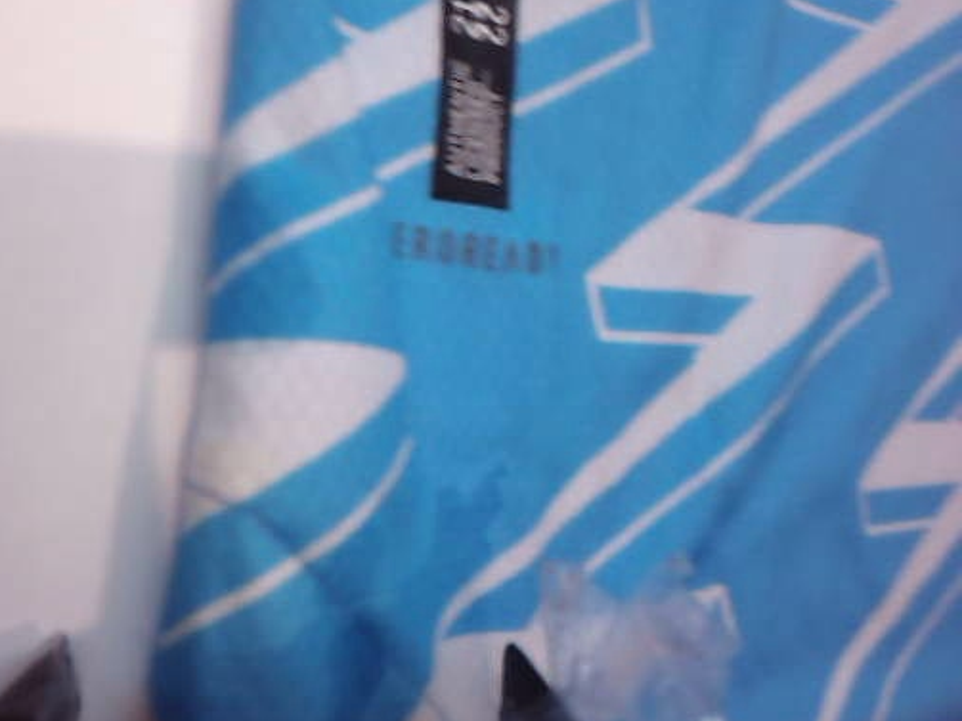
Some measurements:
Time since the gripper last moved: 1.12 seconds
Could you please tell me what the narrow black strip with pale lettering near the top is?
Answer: A printed label.
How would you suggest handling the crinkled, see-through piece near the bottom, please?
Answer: Pinch it gently between the fingertips.
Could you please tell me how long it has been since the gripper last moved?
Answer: 1.12 seconds
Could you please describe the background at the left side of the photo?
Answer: It is a plain, pale, whitish area.
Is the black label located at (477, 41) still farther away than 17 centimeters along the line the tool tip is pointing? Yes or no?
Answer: no
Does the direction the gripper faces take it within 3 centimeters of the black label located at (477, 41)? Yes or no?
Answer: no
